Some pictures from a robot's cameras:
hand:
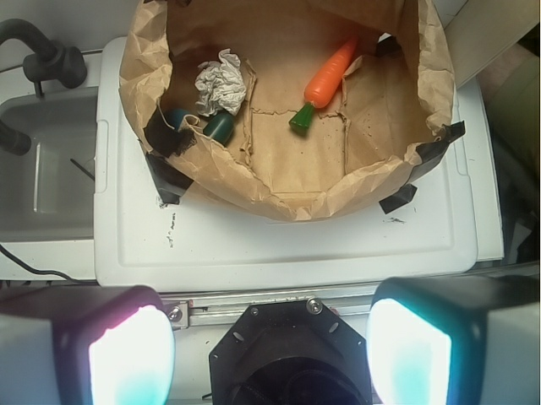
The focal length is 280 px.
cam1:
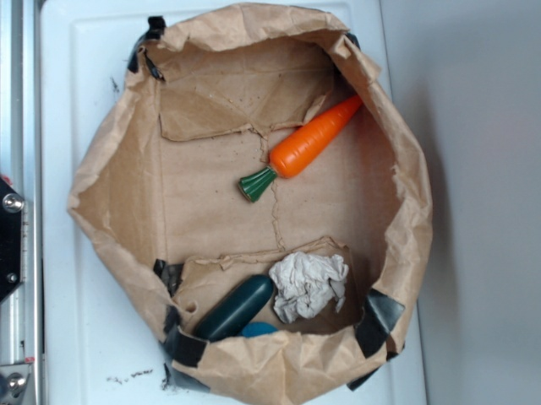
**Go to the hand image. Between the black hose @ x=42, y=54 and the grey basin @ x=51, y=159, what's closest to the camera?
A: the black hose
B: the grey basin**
A

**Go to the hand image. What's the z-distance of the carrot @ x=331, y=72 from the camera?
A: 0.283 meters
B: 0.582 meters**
A

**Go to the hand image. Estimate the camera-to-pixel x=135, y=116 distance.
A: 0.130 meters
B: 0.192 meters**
B

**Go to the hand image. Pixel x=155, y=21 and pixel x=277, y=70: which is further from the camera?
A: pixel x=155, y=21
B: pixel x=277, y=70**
B

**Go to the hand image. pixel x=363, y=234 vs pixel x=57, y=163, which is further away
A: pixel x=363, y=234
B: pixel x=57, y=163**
B

